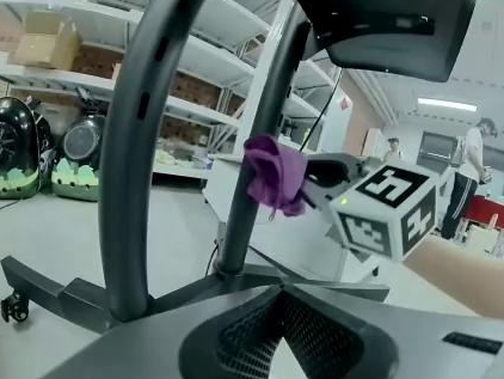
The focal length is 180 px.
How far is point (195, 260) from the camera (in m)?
0.536
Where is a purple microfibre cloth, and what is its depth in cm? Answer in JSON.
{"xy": [278, 165], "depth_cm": 22.9}
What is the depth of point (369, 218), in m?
0.135
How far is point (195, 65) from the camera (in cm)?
119.3
